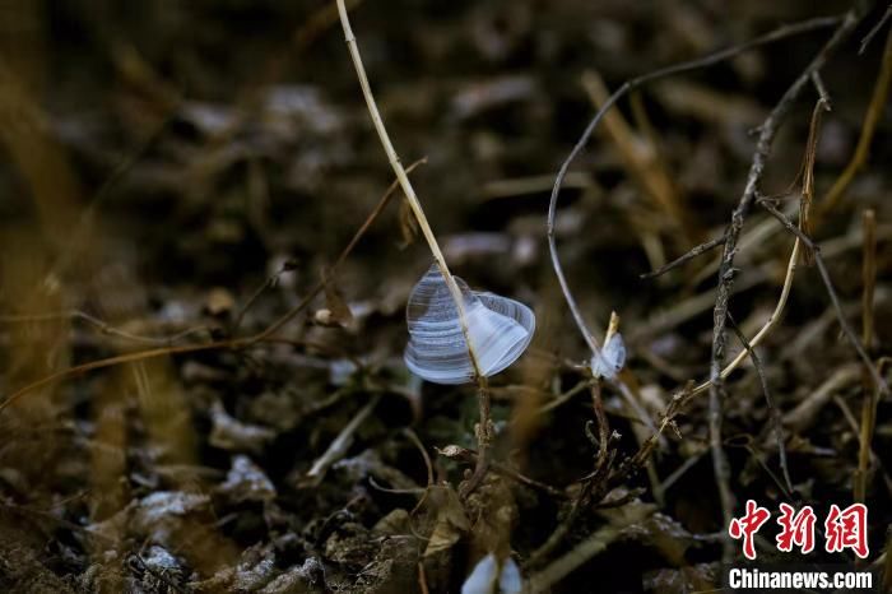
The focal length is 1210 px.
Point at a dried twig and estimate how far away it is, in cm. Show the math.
Position in the image: (623, 93)
Edges: (552, 264), (827, 17)
Size in the image = √((827 - 552)² + (264 - 17)²) = 370 px
True size ≈ 9.8 cm
Depth = focal length · true size / size in the image = 1210 · 9.8 / 370 = 32.0 cm
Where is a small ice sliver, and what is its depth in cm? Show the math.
Position in the image: (449, 338)
Edges: (409, 328), (532, 335)
Size in the image = √((532 - 409)² + (335 - 328)²) = 123 px
True size ≈ 2.7 cm
Depth = focal length · true size / size in the image = 1210 · 2.7 / 123 = 26.6 cm
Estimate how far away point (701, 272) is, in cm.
37.2
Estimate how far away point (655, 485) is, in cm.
29.4
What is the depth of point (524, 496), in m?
0.282
